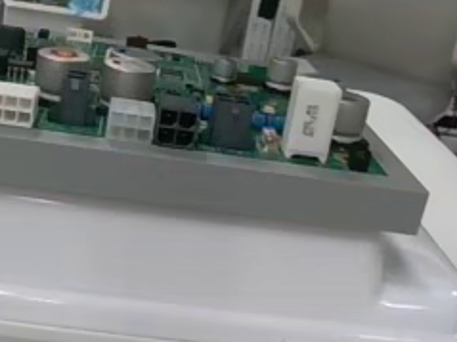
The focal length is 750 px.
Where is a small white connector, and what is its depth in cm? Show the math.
Pixel: (125, 119)
Edge pixels: (107, 117), (153, 124)
Apparent size = sqrt((153 - 107)^2 + (124 - 117)^2) = 47 px
Physical size: about 1.4 cm
Depth = focal length * physical size / apparent size = 750 * 1.4 / 47 = 22.3 cm
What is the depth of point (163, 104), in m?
0.234
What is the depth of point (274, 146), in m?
0.248
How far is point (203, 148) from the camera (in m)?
0.238
